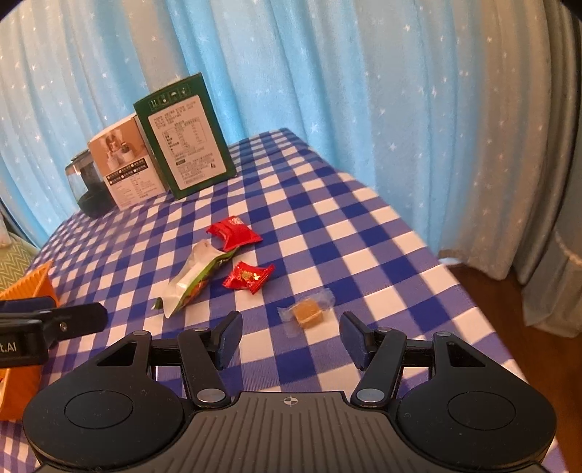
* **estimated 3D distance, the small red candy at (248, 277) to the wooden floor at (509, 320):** 1.158m
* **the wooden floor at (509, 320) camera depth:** 0.843m
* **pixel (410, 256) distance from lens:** 0.246m
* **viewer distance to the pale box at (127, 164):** 0.483m
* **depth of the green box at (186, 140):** 0.417m
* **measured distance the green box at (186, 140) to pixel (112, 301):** 0.287m
